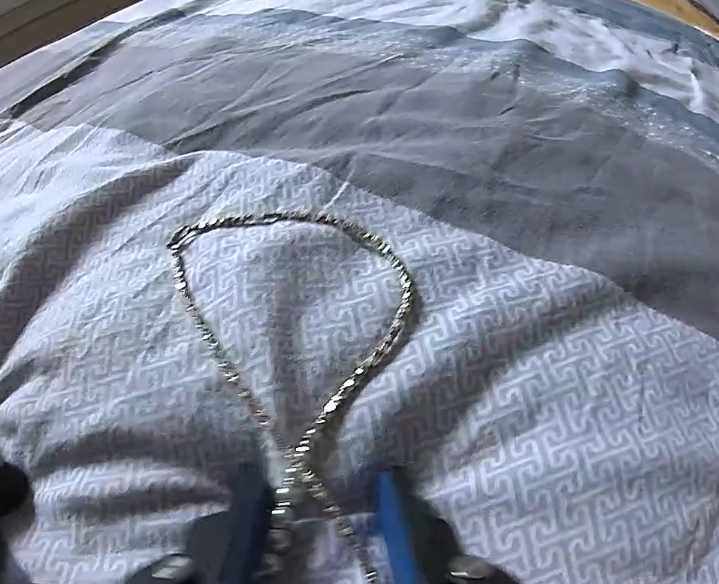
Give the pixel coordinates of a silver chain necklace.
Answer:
[288,331]

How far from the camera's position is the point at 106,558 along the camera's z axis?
8.9 cm

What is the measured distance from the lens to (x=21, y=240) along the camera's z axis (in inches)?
6.50

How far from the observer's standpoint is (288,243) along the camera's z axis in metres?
0.159

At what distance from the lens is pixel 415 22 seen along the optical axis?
1.206 ft

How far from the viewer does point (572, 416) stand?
113 millimetres

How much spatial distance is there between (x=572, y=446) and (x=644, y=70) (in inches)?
15.52

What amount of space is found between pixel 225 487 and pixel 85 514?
4.1 cm

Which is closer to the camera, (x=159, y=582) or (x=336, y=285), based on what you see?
(x=159, y=582)

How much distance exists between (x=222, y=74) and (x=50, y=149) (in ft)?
0.407

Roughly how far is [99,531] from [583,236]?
0.186 m

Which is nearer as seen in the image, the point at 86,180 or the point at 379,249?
the point at 379,249

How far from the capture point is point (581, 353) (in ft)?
0.414

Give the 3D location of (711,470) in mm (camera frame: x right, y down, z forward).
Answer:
(104, 46, 98)

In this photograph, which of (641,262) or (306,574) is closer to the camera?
(306,574)

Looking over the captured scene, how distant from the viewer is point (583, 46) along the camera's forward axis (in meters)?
0.355

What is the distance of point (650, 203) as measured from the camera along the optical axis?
180mm

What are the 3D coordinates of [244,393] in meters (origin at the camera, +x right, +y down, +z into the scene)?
(-0.031, 0.027, 0.119)
